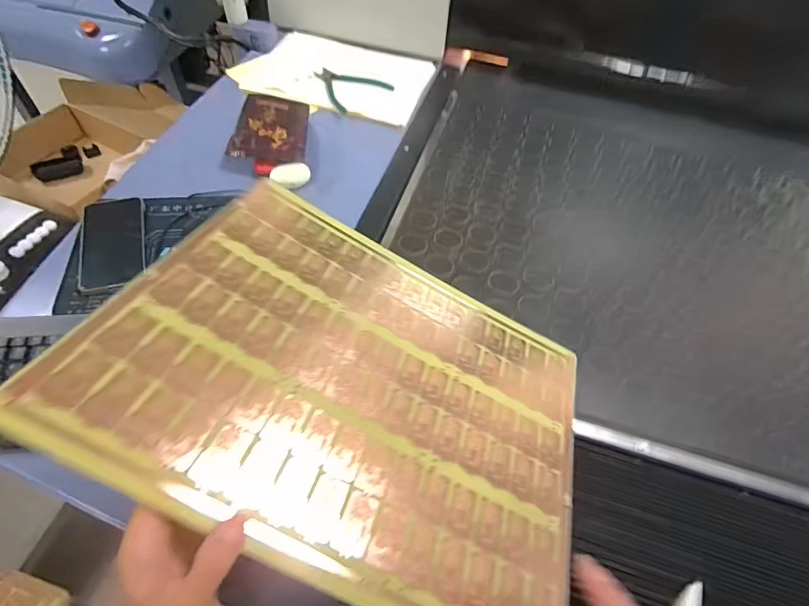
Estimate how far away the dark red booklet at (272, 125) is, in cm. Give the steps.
Opposite edges: (228, 141), (305, 157)
Real size across the line of sight: about 13.0 cm
Size in pixels = sqrt((305 - 228)^2 + (157 - 141)^2) = 79 px
Focal length: about 420 px
Distance from the camera = focal length * real size / size in pixels = 420 * 13.0 / 79 = 69.1 cm
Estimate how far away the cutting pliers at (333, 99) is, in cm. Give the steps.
Opposite edges: (315, 73), (393, 91)
Real size across the line of sight: about 15.0 cm
Size in pixels = sqrt((393 - 315)^2 + (91 - 73)^2) = 80 px
Distance from the camera = focal length * real size / size in pixels = 420 * 15.0 / 80 = 78.8 cm
